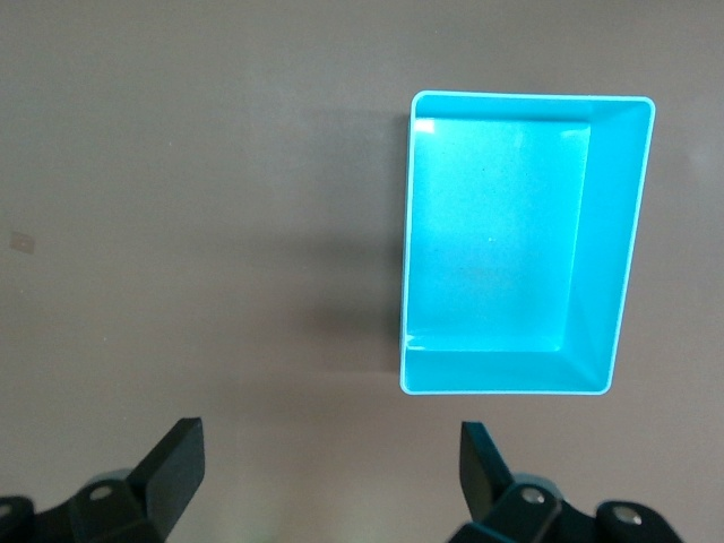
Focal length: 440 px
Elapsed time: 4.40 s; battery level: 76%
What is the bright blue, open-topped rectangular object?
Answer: Tray
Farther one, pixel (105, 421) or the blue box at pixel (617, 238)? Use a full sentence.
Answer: Seen from the camera, of pixel (105, 421) and the blue box at pixel (617, 238) the further one is pixel (105, 421).
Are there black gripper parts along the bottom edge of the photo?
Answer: Yes, there are two.
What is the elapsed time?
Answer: 4.40 s
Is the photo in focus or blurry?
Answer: The photo is mostly in focus, with clear edges.
